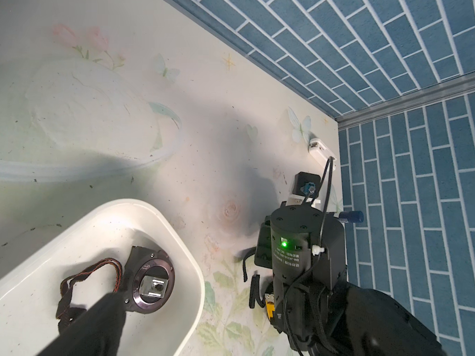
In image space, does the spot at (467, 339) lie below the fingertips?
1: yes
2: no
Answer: 1
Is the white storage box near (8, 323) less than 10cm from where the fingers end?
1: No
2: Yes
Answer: 1
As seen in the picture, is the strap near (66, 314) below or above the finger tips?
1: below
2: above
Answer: 1
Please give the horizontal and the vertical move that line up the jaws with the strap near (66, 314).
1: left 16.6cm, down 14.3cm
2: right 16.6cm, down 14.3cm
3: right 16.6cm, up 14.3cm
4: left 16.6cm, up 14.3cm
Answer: 1
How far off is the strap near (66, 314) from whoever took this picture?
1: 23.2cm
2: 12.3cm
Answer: 1
